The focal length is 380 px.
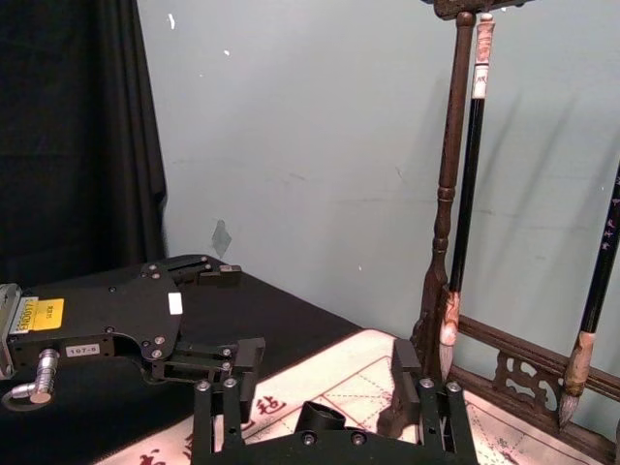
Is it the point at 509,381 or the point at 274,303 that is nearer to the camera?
the point at 509,381

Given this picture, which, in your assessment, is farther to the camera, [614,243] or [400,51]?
[400,51]

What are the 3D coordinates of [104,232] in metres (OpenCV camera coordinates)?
(-0.445, -0.002, 0.829)

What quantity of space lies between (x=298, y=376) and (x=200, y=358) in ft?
0.607

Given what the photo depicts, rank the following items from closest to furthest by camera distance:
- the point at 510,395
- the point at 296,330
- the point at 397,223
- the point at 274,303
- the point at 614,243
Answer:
1. the point at 614,243
2. the point at 510,395
3. the point at 397,223
4. the point at 296,330
5. the point at 274,303

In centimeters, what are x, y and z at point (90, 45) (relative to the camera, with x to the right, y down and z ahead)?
(-42.9, -37.2, 74.7)

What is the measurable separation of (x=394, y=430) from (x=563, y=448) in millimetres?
140

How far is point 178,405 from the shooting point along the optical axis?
354mm

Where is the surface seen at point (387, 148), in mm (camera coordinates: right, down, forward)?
(95, -99, 449)

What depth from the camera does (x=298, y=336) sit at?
47.9 centimetres

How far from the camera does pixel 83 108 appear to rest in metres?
0.757

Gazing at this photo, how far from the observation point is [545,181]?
33.4 cm

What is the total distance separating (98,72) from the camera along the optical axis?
2.501 ft

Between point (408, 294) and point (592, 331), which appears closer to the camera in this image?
point (592, 331)

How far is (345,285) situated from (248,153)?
27.2cm

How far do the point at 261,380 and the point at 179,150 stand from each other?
55.2 cm

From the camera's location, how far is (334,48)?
473 mm

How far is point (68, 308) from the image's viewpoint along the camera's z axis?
23.8 centimetres

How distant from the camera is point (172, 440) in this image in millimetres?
316

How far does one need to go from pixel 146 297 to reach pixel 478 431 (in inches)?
11.66

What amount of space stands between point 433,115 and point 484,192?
9.8 centimetres

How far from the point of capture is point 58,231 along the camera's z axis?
763 millimetres

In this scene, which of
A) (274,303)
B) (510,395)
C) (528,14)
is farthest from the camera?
(274,303)
